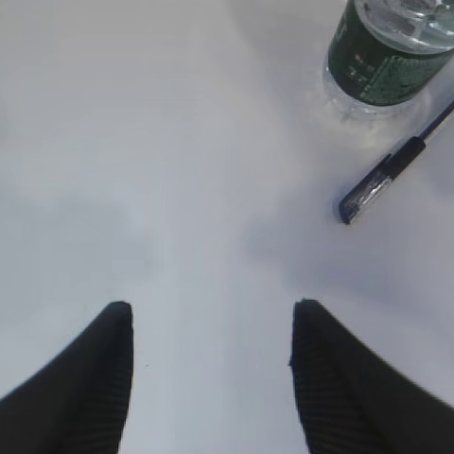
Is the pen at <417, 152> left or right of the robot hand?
The answer is right.
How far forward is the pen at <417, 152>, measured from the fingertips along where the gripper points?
18 centimeters forward.
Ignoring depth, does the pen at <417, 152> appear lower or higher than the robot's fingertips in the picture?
In the picture, the pen at <417, 152> appears higher than the robot's fingertips.
